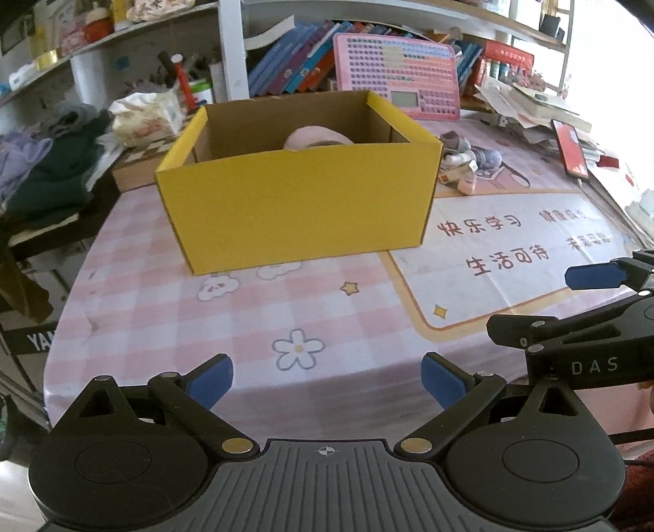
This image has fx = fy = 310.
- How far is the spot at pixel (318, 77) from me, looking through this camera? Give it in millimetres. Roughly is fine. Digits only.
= 618
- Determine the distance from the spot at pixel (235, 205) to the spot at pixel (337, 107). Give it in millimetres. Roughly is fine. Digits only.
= 245
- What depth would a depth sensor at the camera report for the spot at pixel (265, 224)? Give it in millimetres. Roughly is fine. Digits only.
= 259
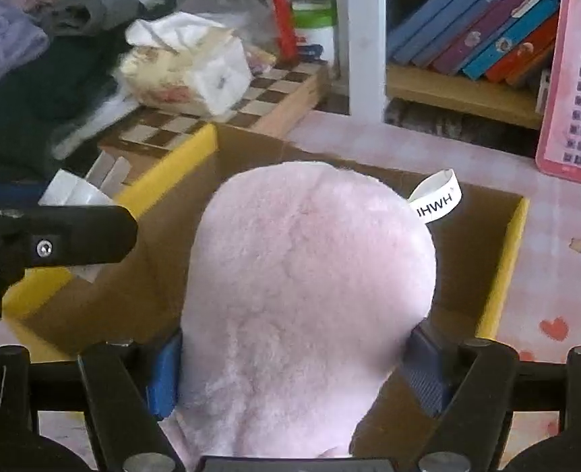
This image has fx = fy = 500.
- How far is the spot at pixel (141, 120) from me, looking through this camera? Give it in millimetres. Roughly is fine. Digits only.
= 541
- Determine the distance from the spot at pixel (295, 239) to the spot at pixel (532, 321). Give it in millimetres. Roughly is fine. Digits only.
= 314
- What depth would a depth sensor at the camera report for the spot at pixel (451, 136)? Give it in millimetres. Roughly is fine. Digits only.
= 592
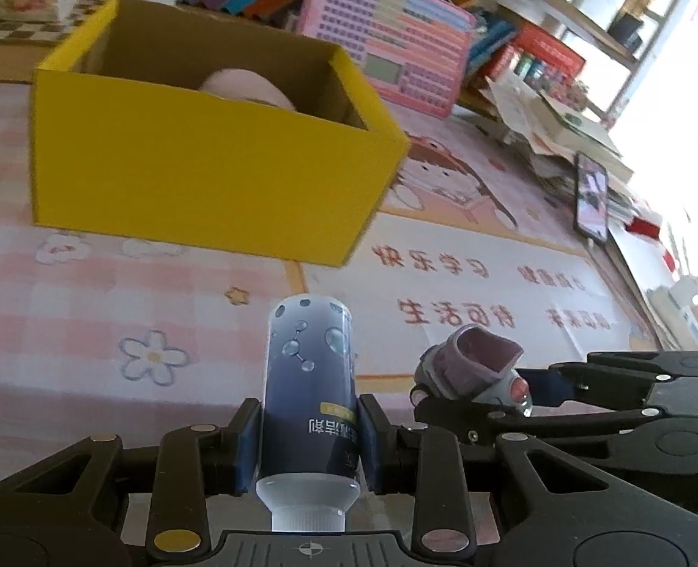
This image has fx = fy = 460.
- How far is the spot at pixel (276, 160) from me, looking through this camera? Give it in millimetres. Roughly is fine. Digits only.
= 277
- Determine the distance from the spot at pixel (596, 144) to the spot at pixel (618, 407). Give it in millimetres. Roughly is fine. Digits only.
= 700
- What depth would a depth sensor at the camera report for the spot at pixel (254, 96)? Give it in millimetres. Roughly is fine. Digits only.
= 372
